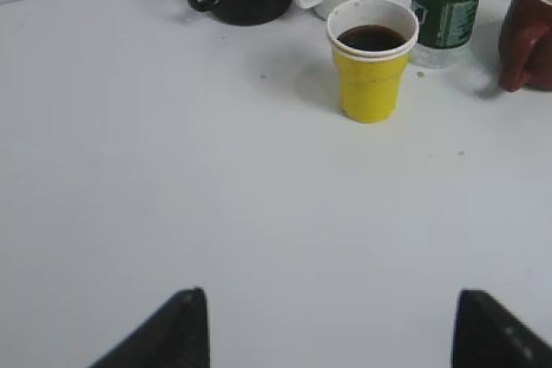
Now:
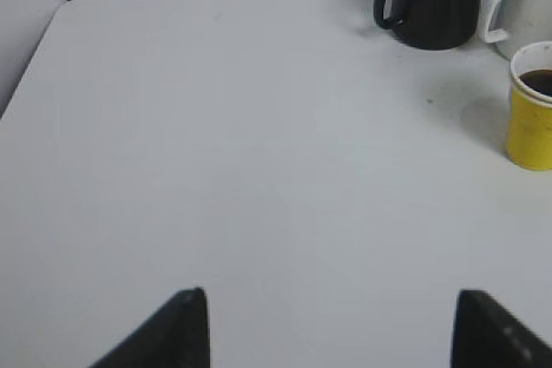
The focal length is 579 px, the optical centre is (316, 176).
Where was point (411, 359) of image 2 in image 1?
[295, 330]
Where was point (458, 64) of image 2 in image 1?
[282, 34]
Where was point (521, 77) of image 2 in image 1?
[339, 37]
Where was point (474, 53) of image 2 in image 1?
[295, 21]
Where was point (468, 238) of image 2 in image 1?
[326, 201]
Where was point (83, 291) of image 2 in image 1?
out of view
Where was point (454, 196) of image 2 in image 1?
[305, 164]
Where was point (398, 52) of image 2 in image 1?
[221, 33]
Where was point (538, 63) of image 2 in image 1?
[351, 21]
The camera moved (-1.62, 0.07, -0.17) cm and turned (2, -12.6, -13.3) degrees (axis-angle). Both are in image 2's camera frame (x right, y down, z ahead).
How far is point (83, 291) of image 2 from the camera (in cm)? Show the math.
Same point in image 1: out of view, so can't triangulate
Depth ≈ 40.4 cm
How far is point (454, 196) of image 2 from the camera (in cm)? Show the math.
Same point in image 1: (305, 164)
Lens distortion: small
With the camera's turn undone = (305, 164) rotated by (-2, 12.6, 13.3) degrees = (434, 197)
Disparity in x = 434 − 454 = -20 px
Pixels from centre = 434 − 316 = 118 px
Depth = (focal length × move right − pixels from centre × move ahead) / disparity = (579 × (-1.62) − 118 × (-0.17)) / (-20) = (-937.98 − (-20.06)) / (-20) = -917.92 / (-20) = 45.9 cm
